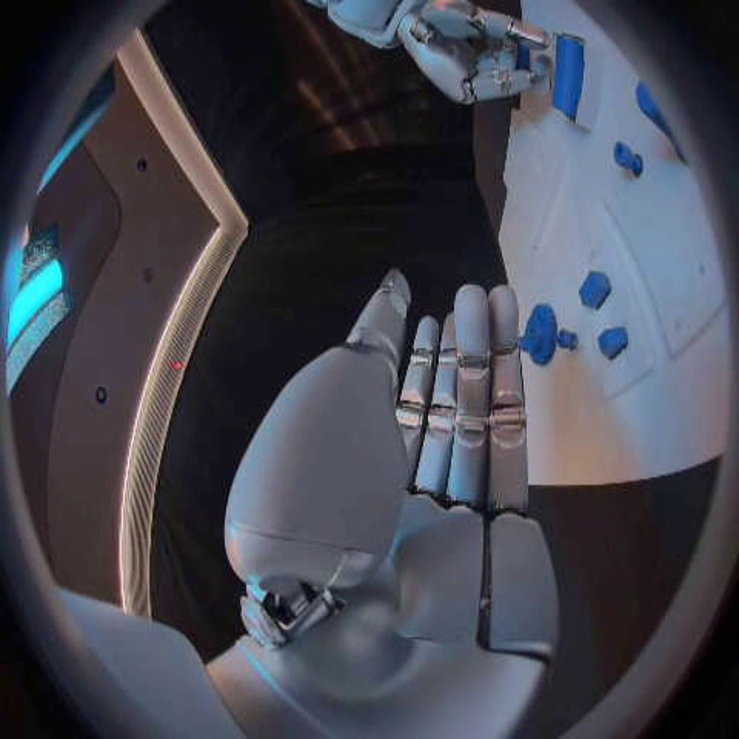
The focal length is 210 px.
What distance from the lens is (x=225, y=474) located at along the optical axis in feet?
2.000

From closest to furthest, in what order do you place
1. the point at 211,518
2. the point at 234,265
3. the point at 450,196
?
1. the point at 211,518
2. the point at 450,196
3. the point at 234,265

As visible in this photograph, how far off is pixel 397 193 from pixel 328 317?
0.631 metres

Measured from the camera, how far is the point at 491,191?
33.4 cm

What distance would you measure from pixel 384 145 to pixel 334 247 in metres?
0.549

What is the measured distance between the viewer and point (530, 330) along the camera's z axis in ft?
0.660

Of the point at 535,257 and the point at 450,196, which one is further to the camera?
the point at 450,196

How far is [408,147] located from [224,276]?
1.187 m

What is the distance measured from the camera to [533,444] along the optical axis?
20.7 cm

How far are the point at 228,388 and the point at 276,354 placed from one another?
25.8 cm

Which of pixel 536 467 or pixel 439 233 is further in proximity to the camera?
pixel 439 233

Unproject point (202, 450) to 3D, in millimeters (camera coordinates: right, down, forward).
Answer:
(-710, 281, 670)

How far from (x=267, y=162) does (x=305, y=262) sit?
72.3 cm

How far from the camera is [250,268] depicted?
951 millimetres

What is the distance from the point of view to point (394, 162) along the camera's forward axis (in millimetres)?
881

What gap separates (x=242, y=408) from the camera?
67.4 centimetres

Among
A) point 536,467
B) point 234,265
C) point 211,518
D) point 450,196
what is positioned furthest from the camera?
point 234,265

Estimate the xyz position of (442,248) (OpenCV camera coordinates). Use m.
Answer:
(0.266, -0.354, 0.696)

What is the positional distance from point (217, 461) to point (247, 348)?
1.252 feet

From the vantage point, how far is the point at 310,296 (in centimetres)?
75.9

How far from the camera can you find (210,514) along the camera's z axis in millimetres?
576

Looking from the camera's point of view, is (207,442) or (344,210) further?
(344,210)

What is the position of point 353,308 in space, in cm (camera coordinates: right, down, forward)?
(-6.2, -15.9, 69.0)
